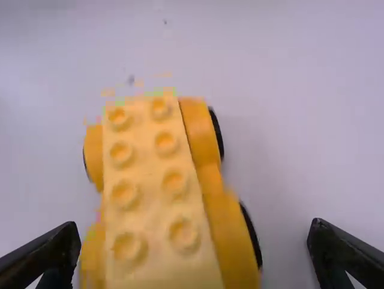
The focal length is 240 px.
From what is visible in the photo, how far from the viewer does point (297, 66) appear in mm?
151

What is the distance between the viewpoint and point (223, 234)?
2.88 inches

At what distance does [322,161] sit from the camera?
11.6 centimetres

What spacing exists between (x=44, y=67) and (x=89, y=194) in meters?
0.12

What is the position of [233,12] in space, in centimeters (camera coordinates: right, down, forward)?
(3.3, -10.9, 19.0)

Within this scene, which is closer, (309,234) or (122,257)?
(122,257)

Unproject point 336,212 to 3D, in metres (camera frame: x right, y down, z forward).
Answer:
(0.064, 0.029, 0.103)

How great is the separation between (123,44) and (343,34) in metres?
0.16

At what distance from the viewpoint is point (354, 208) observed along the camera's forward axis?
103mm

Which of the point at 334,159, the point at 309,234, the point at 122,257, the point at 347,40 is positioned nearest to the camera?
the point at 122,257

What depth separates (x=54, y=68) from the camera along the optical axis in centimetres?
17.9

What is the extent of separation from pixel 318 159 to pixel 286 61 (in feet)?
0.24

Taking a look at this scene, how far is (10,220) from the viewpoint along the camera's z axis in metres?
0.12

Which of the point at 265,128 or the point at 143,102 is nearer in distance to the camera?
the point at 143,102

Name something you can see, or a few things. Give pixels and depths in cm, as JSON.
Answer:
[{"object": "yellow car", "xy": [168, 186], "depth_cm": 7.6}]

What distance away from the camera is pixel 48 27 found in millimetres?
211

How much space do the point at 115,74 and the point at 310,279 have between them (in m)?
0.16

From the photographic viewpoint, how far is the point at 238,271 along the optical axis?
72mm
